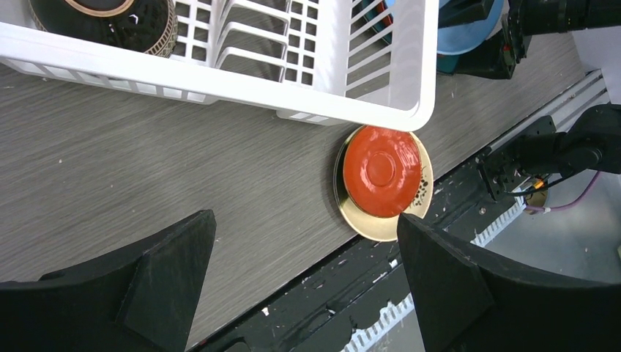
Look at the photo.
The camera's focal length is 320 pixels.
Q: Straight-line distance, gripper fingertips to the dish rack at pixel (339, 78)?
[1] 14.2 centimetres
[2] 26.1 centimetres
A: 2
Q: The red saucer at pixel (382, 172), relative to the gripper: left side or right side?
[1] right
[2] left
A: 1
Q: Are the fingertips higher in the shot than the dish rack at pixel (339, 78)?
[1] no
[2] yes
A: 1
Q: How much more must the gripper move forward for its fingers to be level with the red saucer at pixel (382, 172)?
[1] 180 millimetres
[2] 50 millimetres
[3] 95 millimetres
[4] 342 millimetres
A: 1
